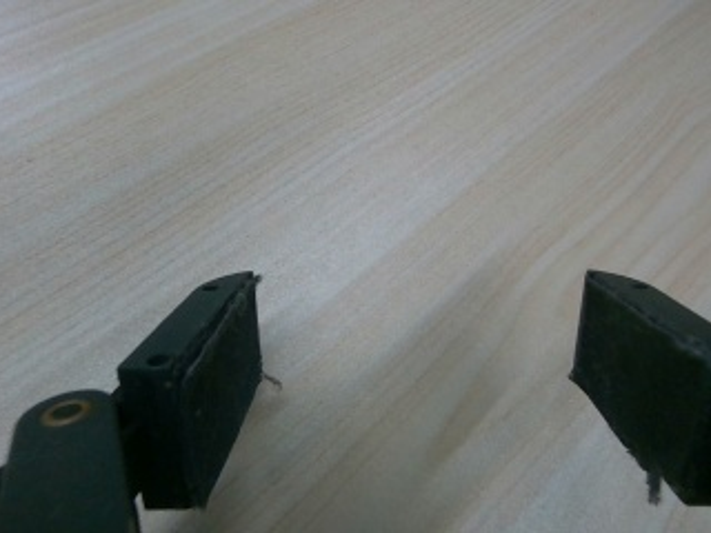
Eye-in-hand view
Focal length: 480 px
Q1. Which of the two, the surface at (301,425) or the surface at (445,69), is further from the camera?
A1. the surface at (445,69)

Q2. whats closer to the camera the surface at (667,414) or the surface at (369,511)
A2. the surface at (667,414)

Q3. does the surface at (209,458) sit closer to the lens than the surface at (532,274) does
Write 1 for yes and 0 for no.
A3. 1

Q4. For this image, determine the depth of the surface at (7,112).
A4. 128 mm

